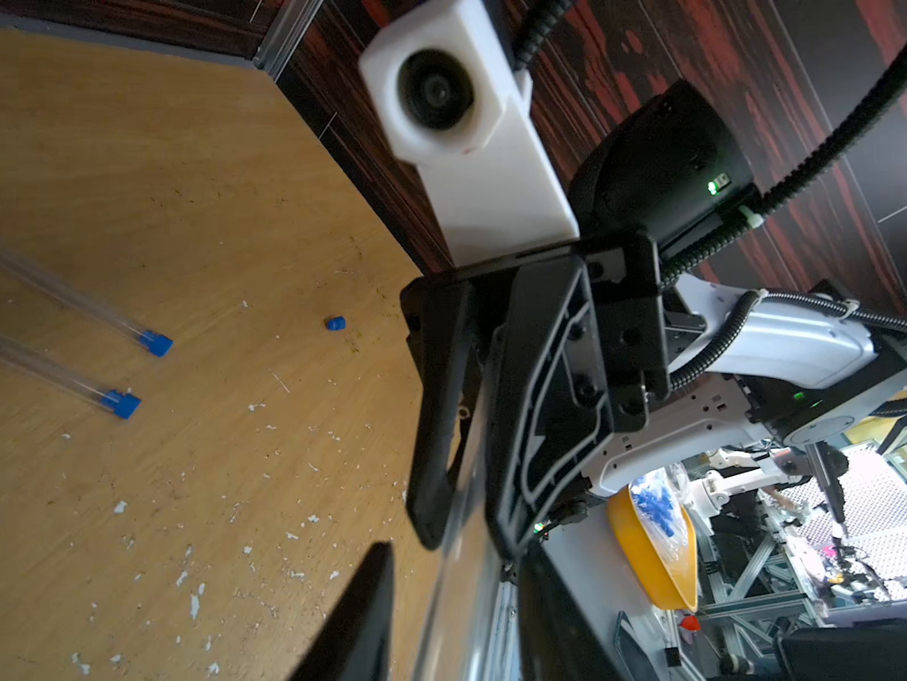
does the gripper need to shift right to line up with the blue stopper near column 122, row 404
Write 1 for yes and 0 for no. 0
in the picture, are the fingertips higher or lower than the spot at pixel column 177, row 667 Higher.
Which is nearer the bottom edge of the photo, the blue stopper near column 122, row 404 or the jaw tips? The jaw tips.
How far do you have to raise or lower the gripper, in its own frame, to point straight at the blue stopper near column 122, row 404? 76mm down.
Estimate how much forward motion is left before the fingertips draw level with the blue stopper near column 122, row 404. About 171mm.
